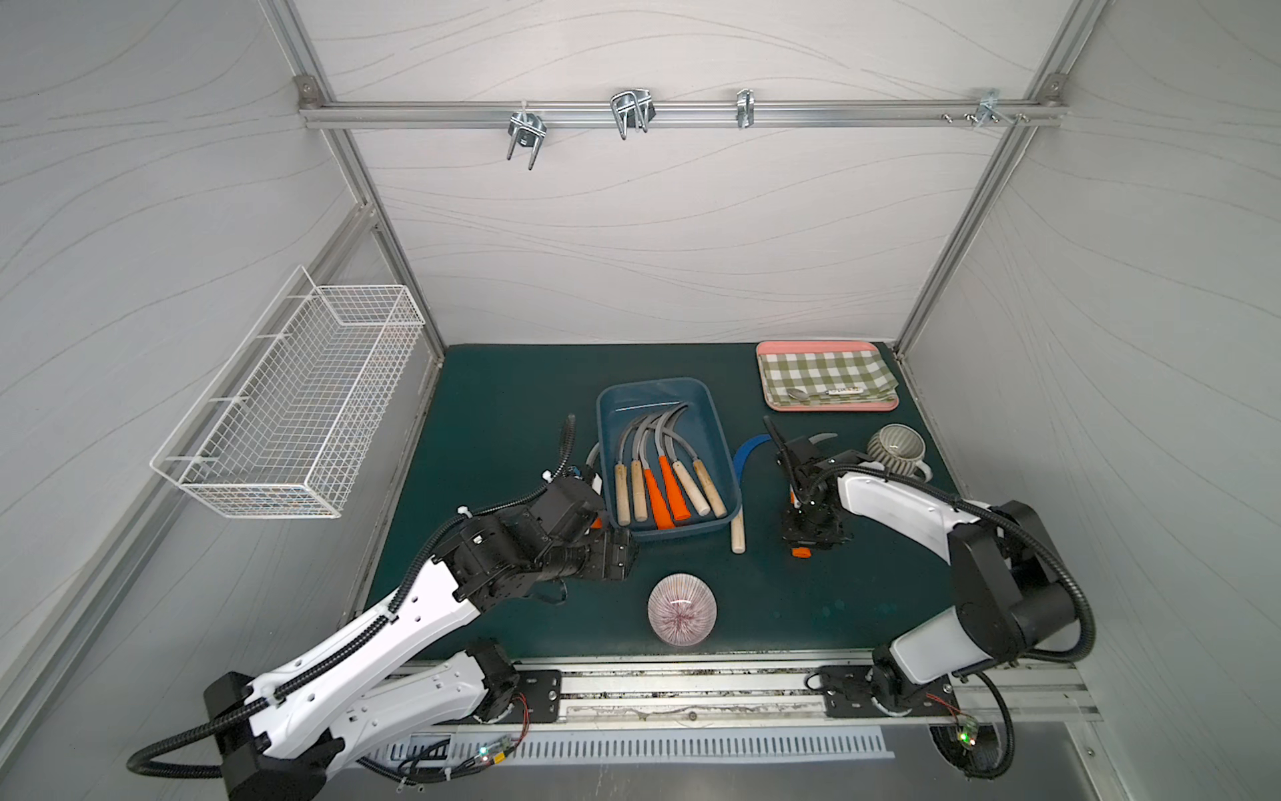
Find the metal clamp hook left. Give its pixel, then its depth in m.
(526, 127), 0.812 m
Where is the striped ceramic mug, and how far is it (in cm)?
(905, 444), 102.5 cm
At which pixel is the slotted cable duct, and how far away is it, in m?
(442, 752), 0.729 m
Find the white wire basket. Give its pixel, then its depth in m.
(285, 426), 0.692 m
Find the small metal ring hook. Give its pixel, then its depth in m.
(746, 113), 0.791 m
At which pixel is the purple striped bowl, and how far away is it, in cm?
(682, 609), 82.5 cm
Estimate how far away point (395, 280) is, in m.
1.067
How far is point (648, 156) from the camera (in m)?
0.906
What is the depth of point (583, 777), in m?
0.695
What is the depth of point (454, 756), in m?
0.704
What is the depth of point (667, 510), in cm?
93.1
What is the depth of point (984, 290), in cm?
97.9
